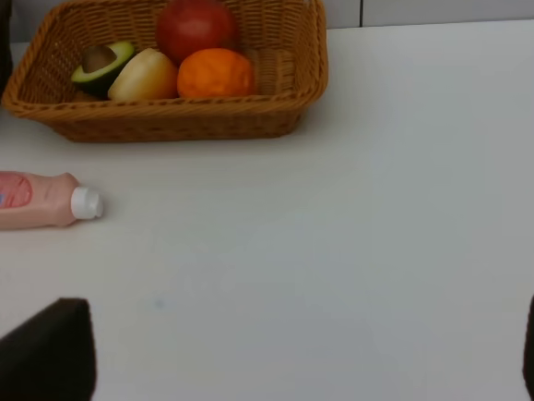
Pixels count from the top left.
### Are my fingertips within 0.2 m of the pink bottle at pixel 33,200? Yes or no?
No

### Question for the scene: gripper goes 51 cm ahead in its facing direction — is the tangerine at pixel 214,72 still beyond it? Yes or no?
No

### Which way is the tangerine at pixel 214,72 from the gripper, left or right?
Left

